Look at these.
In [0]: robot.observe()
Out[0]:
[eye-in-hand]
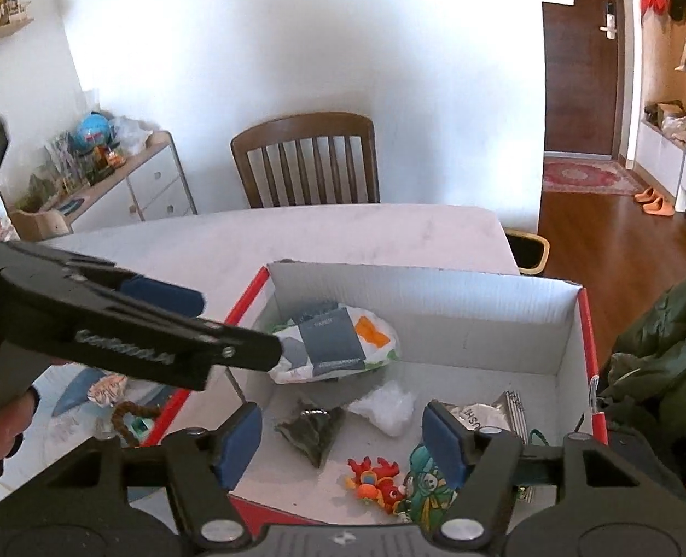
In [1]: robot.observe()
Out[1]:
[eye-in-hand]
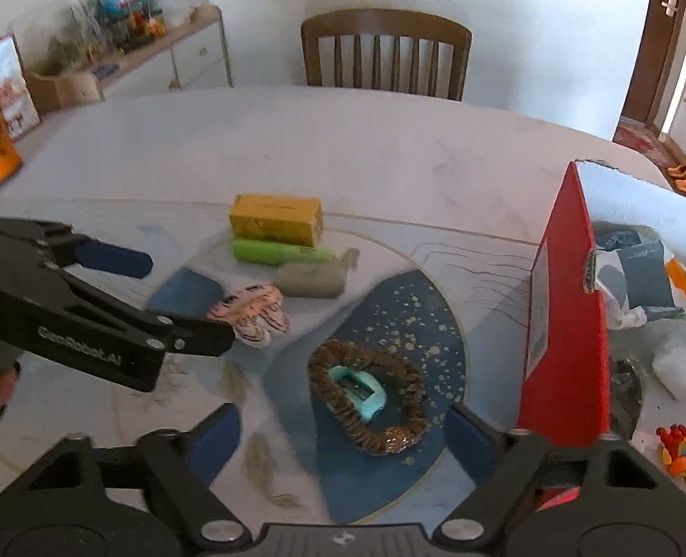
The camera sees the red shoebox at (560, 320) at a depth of eight inches.
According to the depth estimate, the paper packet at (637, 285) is nine inches from the camera.
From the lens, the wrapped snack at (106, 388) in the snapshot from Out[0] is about fifteen inches away.
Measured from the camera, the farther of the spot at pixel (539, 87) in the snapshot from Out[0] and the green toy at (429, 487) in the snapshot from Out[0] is the spot at pixel (539, 87) in the snapshot from Out[0].
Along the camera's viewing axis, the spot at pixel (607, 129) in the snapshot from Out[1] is forty-two inches out.
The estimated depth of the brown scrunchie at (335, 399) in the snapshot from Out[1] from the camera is eight inches.
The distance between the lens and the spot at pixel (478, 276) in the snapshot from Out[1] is twelve inches.
